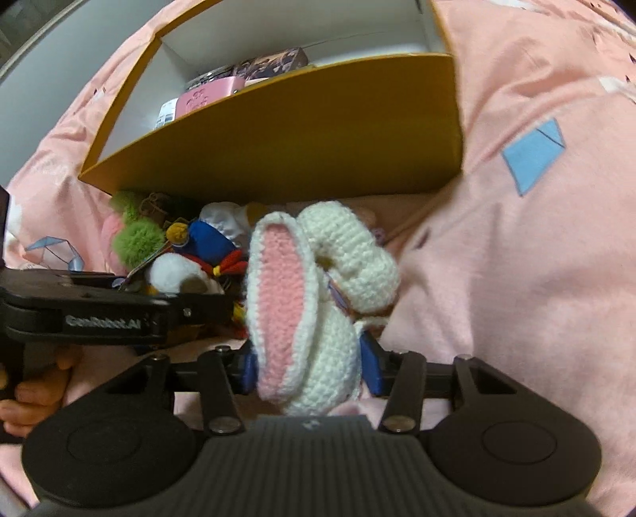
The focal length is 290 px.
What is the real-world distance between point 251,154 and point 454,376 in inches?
6.09

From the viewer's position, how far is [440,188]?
17.2 cm

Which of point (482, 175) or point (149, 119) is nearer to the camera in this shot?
point (482, 175)

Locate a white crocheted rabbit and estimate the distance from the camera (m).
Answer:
(313, 302), 0.110 m

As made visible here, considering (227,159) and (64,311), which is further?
(227,159)

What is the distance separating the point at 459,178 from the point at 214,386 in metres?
0.16

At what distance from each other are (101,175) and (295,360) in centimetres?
22.9

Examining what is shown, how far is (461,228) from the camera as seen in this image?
126mm

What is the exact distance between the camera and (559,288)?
0.222 ft

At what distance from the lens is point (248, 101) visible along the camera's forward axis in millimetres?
122

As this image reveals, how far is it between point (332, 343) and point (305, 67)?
11.10 inches

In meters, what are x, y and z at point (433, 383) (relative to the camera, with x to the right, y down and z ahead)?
(0.037, 0.036, 0.081)

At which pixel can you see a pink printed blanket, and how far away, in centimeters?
(536, 259), 8.1 centimeters

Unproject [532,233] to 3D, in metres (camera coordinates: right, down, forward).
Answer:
(0.081, -0.013, 0.089)

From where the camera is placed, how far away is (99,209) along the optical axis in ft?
0.89

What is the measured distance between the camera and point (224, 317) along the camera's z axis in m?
0.18

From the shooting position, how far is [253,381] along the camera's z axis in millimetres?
99

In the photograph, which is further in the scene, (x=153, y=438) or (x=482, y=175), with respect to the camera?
(x=482, y=175)

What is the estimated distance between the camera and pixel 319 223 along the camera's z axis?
0.12m
